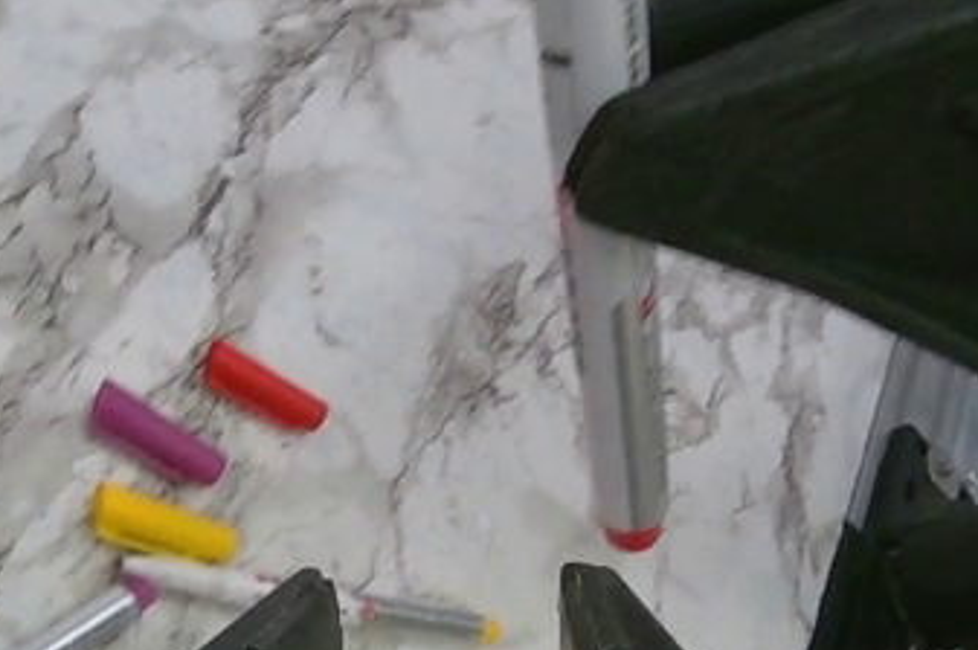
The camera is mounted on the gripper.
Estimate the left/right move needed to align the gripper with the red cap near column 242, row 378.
Left by 7.0 centimeters

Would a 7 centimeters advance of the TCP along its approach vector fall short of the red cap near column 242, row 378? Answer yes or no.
Yes

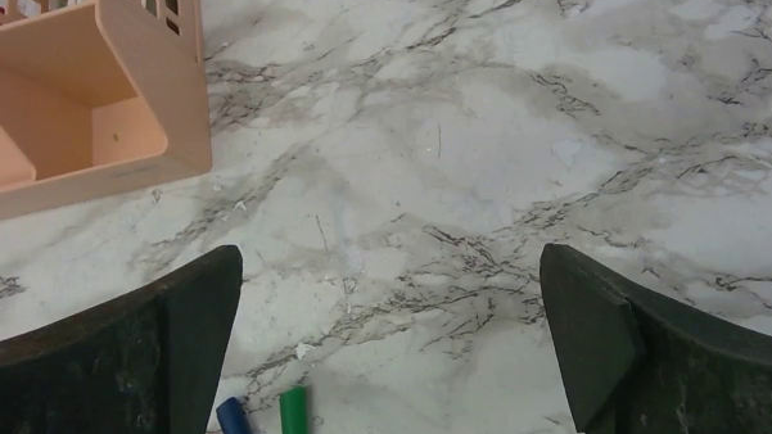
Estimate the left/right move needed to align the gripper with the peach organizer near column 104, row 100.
Left by 18.8 centimeters

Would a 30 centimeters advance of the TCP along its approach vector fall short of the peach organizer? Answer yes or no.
No

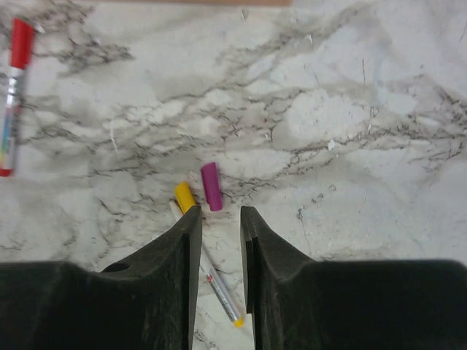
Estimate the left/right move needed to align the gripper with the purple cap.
Left by 1.3 centimeters

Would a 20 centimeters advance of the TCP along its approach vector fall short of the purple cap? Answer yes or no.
No

